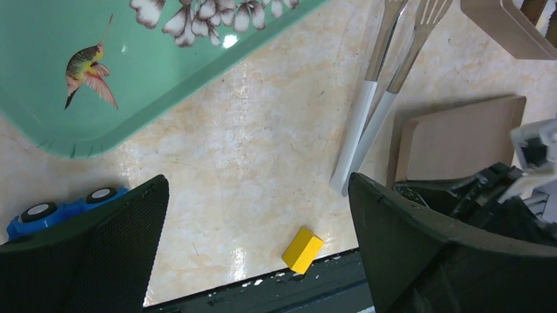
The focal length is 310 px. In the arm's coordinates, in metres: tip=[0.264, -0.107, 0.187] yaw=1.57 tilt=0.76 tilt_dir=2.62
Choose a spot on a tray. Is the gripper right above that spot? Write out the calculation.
Tray: at (39, 49)
Spot straight below the gripper: (181, 124)
Gap right in the picture ~ -0.106 m
Gap up in the picture ~ 0.067 m
Picture right, in the arm's axes = (cos(yaw), sin(yaw)) = (cos(1.57), sin(1.57)) = (0.001, 1.000)
Picture up, in the arm's axes = (-sin(yaw), cos(yaw)) = (-1.000, 0.001)
Move = gap right * picture right + gap up * picture up = -0.106 * (0.001, 1.000) + 0.067 * (-1.000, 0.001) = (-0.067, -0.106) m
Target = tip + move = (0.264, -0.107) + (-0.067, -0.106) = (0.197, -0.213) m
Length of the move = sqrt((-0.067)**2 + (-0.106)**2) = 0.125 m
Lined up (within 0.02 m)? 0.125 >= 0.02, so no
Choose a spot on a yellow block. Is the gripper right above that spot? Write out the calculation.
Yellow block: at (298, 257)
Spot straight below the gripper: (181, 124)
Gap right in the picture ~ 0.132 m
Gap up in the picture ~ -0.173 m
Picture right, in the arm's axes = (cos(yaw), sin(yaw)) = (cos(1.57), sin(1.57)) = (0.001, 1.000)
Picture up, in the arm's axes = (-sin(yaw), cos(yaw)) = (-1.000, 0.001)
Move = gap right * picture right + gap up * picture up = 0.132 * (0.001, 1.000) + (-0.173) * (-1.000, 0.001) = (0.173, 0.132) m
Target = tip + move = (0.264, -0.107) + (0.173, 0.132) = (0.437, 0.025) m
Length of the move = sqrt(0.173**2 + 0.132**2) = 0.218 m
Lined up (within 0.02 m)? 0.218 >= 0.02, so no
